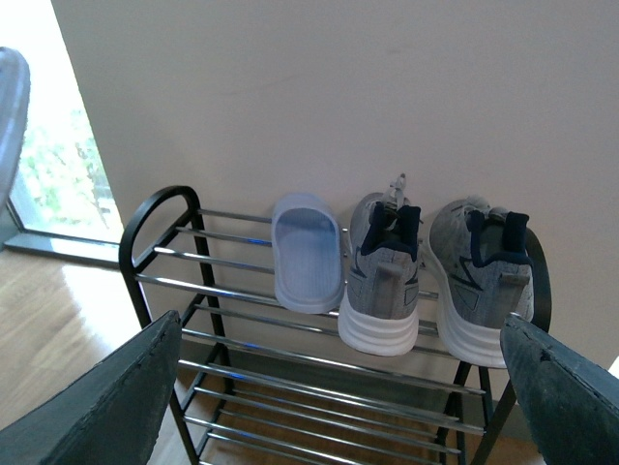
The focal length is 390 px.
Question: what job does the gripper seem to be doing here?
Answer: putting footwear on a rack

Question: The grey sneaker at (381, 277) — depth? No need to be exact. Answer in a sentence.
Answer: From the look of it, the grey sneaker at (381, 277) is 37 centimeters from the camera.

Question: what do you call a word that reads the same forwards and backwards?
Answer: it's called a palindrome.

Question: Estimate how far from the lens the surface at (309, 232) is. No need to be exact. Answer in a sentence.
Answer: The estimated depth of the surface at (309, 232) from the camera is 53 centimeters.

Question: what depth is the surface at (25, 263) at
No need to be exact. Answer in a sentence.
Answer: The image puts the surface at (25, 263) at a depth of 145 centimeters.

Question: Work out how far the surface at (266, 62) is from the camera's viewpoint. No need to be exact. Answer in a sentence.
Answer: From the viewpoint of this photo, the surface at (266, 62) is 51 centimeters away.

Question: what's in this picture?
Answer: a pair of grey sneakers and a pale slipper sit on a metal rack against a plain wall, with dark gripper fingers at the lower edges and a bright window on the left.

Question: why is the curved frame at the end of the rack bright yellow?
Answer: it isn't yellow, the curved frame is black.

